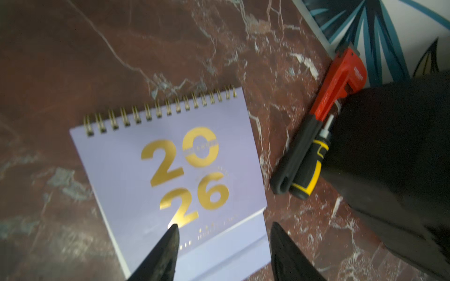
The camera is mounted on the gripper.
**In a left-right flipped copy of this image, is the gripper to the left or right of the flat lilac spiral-bound calendar at pixel (168,175)?**
left

**Sweeping your eyes across from the right edge, would the toolbox at pixel (394,170) be seen before or after the midpoint?**
before

